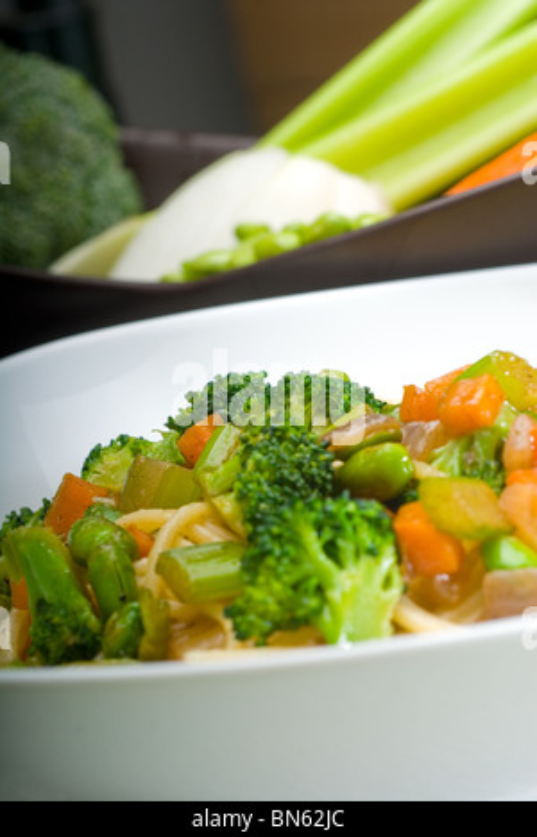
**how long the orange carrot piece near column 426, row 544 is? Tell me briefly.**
1.8 cm or so.

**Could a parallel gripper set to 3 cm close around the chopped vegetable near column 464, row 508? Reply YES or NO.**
YES

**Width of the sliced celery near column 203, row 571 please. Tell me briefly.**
Probably around 1.2 cm.

